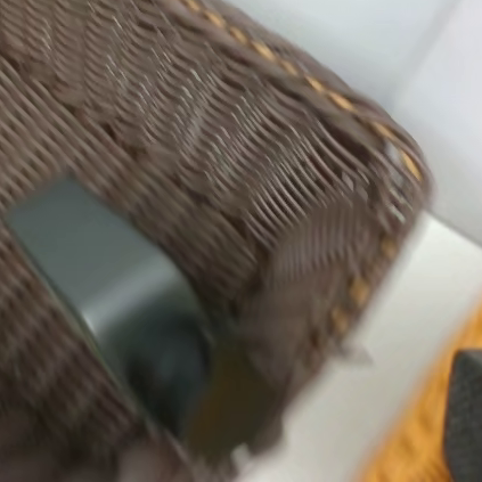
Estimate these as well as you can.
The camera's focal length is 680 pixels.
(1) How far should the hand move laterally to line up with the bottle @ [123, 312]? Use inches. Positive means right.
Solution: -0.6
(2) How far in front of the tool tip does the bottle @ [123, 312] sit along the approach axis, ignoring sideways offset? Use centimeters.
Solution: 9.0
